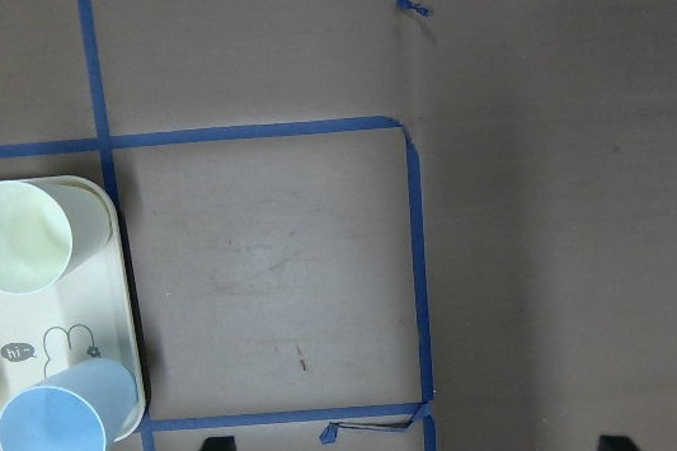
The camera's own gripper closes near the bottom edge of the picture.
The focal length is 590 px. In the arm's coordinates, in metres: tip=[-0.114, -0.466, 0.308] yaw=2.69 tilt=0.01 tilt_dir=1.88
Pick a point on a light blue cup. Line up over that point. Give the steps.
Light blue cup: at (59, 427)
Going straight down, the gripper lands at: (393, 260)
Offset right in the picture ≈ -0.267 m
Offset up in the picture ≈ -0.122 m
Picture right, in the arm's axes = (cos(yaw), sin(yaw)) = (cos(2.69), sin(2.69)) = (-0.900, 0.436)
Picture up, in the arm's axes = (-sin(yaw), cos(yaw)) = (-0.436, -0.900)
Move = offset right · picture right + offset up · picture up = -0.267 · (-0.900, 0.436) + (-0.122) · (-0.436, -0.900) = (0.293, -0.007) m
Target = tip + move = (-0.114, -0.466) + (0.293, -0.007) = (0.179, -0.473) m
Distance to move = √(0.293² + (-0.007)²) = 0.293 m
Lined up already (within 0.02 m)? 0.293 ≥ 0.02, so no
